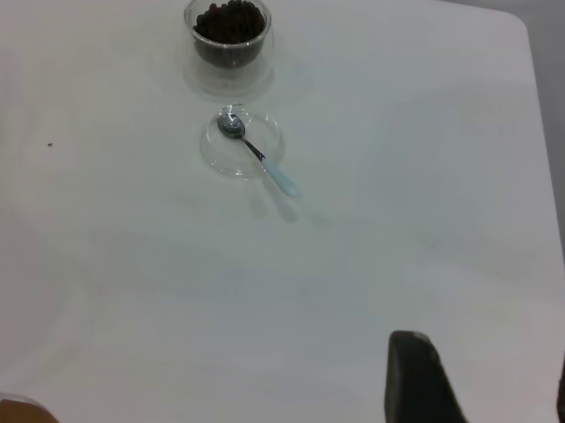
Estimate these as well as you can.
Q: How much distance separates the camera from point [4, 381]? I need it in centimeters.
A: That's 43.2 centimeters.
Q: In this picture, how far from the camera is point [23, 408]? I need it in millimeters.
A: That's 425 millimeters.
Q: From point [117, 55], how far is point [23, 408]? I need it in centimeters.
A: About 37.5 centimeters, straight-line.
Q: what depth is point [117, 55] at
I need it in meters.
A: 0.623 meters, roughly.
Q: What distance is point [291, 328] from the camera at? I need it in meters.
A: 0.479 meters or so.
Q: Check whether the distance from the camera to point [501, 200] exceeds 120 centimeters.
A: no
